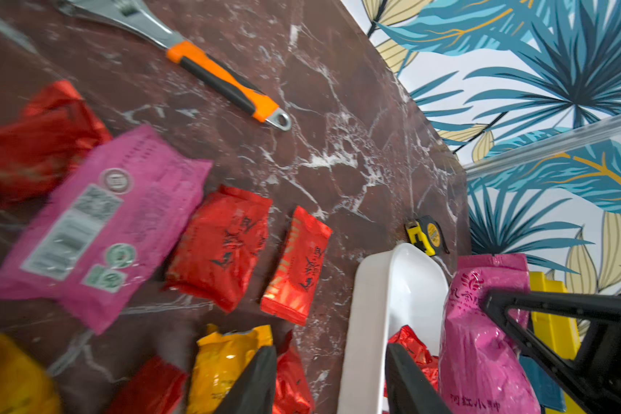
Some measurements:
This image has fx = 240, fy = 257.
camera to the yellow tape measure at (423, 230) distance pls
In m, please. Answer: 0.422 meters.
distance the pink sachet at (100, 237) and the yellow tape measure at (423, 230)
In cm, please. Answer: 40.9 centimeters.
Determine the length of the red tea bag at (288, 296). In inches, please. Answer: 4.1 inches.
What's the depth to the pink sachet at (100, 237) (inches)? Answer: 5.5 inches.
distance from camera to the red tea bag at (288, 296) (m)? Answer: 0.239 meters.
